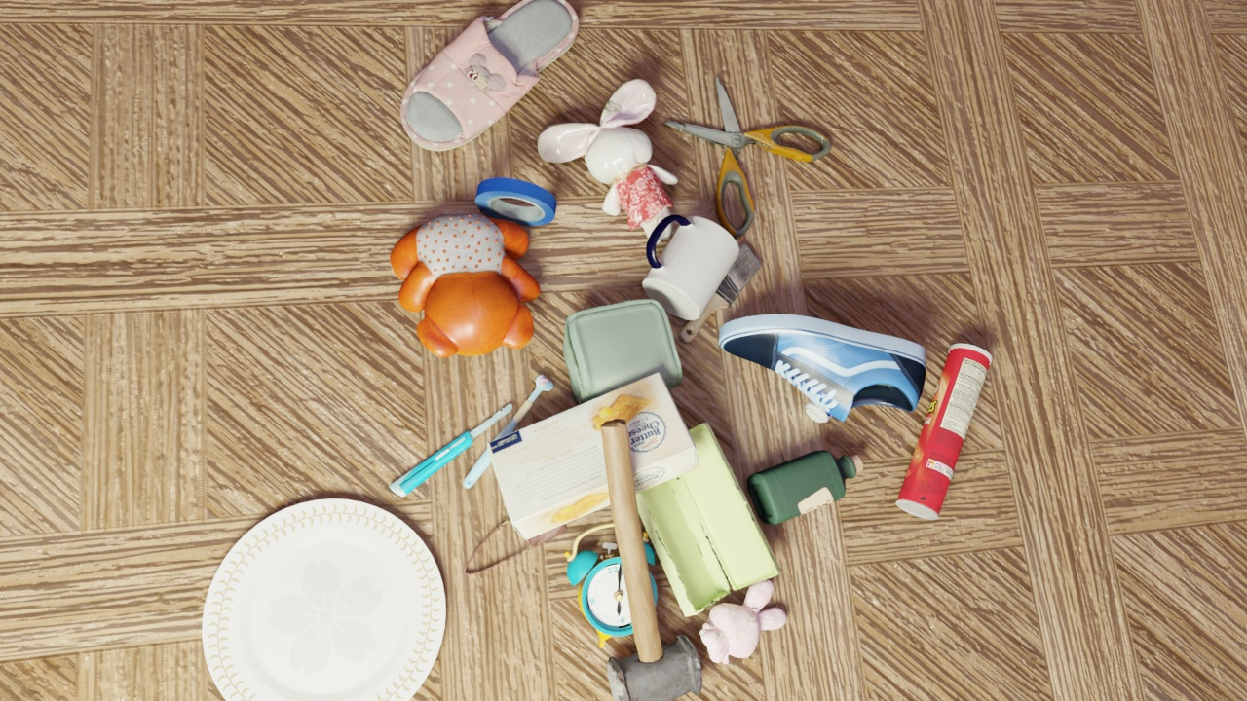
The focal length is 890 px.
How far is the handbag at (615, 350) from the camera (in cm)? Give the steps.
Edge pixels: (564, 358), (675, 340)
Real size parallel to the image plane ≈ 12.9 cm
Apparent size = √((675 − 564)² + (358 − 340)²) = 112 px
Distance from the camera = focal length × real size / apparent size = 890 × 12.9 / 112 = 102.5 cm
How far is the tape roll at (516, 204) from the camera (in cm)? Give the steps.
Edge pixels: (476, 189), (555, 210)
Real size parallel to the image plane ≈ 9.4 cm
Apparent size = √((555 − 476)² + (210 − 189)²) = 82 px
Distance from the camera = focal length × real size / apparent size = 890 × 9.4 / 82 = 102.0 cm
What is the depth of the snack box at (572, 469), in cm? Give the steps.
Edge pixels: (501, 498), (680, 417)
Real size parallel to the image plane ≈ 21.2 cm
Apparent size = √((680 − 501)² + (498 − 417)²) = 196 px
Distance from the camera = focal length × real size / apparent size = 890 × 21.2 / 196 = 96.3 cm
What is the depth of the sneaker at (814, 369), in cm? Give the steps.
Edge pixels: (719, 344), (921, 393)
Real size parallel to the image plane ≈ 24.0 cm
Apparent size = √((921 − 719)² + (393 − 344)²) = 208 px
Distance from the camera = focal length × real size / apparent size = 890 × 24.0 / 208 = 102.7 cm
